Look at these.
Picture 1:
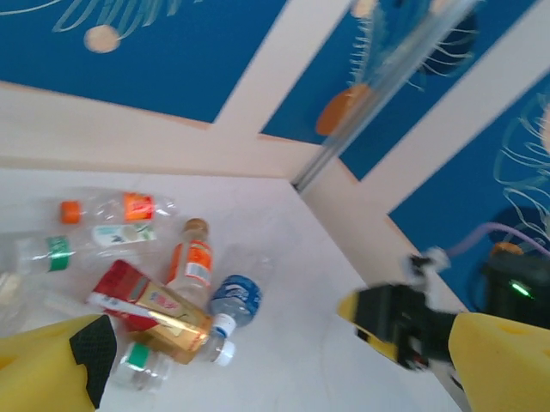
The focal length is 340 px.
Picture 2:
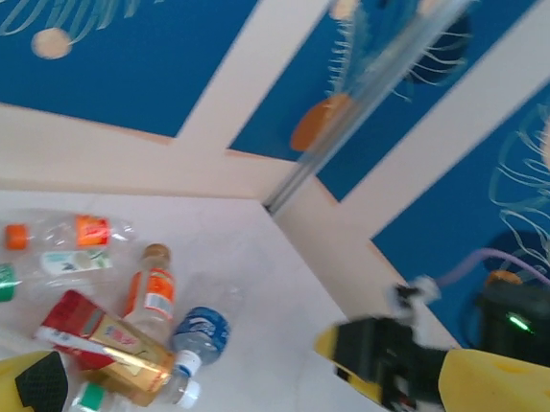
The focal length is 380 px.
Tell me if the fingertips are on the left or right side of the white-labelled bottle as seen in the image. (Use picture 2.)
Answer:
Right
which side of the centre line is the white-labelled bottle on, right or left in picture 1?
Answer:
Left
